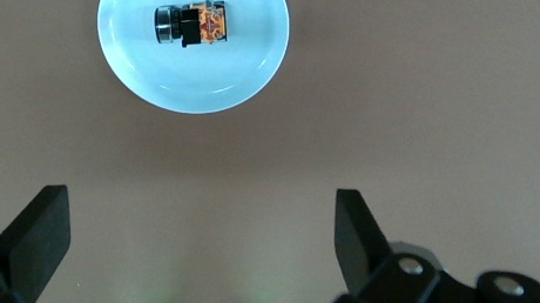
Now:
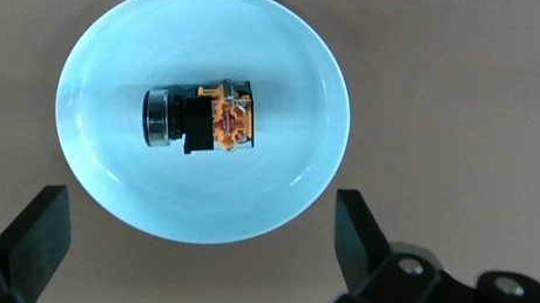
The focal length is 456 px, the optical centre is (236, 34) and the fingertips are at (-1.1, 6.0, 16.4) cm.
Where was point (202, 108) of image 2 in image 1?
[192, 16]
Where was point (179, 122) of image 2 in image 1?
[178, 26]
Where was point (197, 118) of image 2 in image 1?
[190, 21]
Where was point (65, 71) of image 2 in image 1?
out of view
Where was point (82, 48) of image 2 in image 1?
out of view
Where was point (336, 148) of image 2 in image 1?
[281, 43]
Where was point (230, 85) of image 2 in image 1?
[211, 2]
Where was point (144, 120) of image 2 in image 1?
[156, 26]
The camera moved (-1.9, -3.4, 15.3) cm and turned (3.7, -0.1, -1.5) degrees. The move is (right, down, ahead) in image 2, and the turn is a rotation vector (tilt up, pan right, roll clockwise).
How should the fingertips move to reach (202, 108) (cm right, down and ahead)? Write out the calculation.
Same point in image 1: (192, 16)
Lens distortion: small
Without the rotation = (192, 16) rotated by (-3.7, 0.1, 1.5) degrees = (193, 44)
Parallax in y = 44 - 108 = -64 px
Pixels from centre = 44 - 34 = 10 px
Depth = (focal length * move down - pixels from centre * move ahead) / parallax = (456 * (-3.4) - 10 * 15.3) / (-64) = (-1550.4 - 153) / (-64) = -1703.4 / (-64) = 26.6 cm
Right of the camera = (x - centre x) * depth / focal length = (202 - 236) * 26.6 / 456 = -2.0 cm
Down from the camera = (y - centre y) * depth / focal length = (108 - 34) * 26.6 / 456 = 4.3 cm
Offset = (right, down, depth) - fingertips = (-2.0, 4.3, 26.6) - (-1.1, 6.0, 16.4) = (-0.9, -1.7, 10.2) cm
Would closing now pinch that exact spot? no
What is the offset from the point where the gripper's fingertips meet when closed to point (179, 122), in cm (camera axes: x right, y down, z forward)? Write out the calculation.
Same point in image 1: (178, 26)
Lens distortion: small
Without the rotation = (178, 26) rotated by (-3.7, 0.1, 1.5) degrees = (179, 54)
Parallax in y = 54 - 122 = -68 px
Pixels from centre = 54 - 34 = 20 px
Depth = (focal length * move down - pixels from centre * move ahead) / parallax = (456 * (-3.4) - 20 * 15.3) / (-68) = (-1550.4 - 306) / (-68) = -1856.4 / (-68) = 27.3 cm
Right of the camera = (x - centre x) * depth / focal length = (179 - 236) * 27.3 / 456 = -3.4 cm
Down from the camera = (y - centre y) * depth / focal length = (122 - 34) * 27.3 / 456 = 5.3 cm
Offset = (right, down, depth) - fingertips = (-3.4, 5.3, 27.3) - (-1.1, 6.0, 16.4) = (-2.3, -0.7, 10.9) cm
Would closing now pinch that exact spot? no
